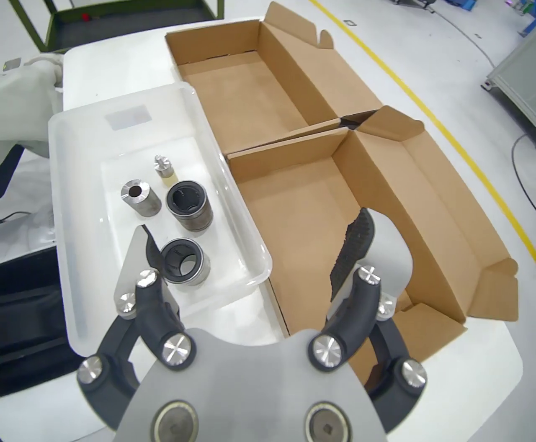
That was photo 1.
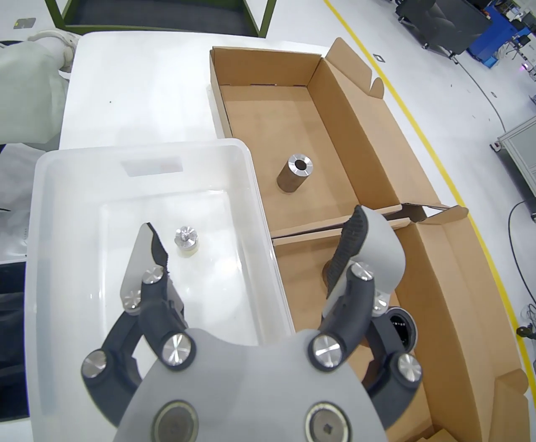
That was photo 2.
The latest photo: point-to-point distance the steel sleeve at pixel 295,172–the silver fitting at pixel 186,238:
16 centimetres
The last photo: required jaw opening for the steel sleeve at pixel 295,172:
3 centimetres
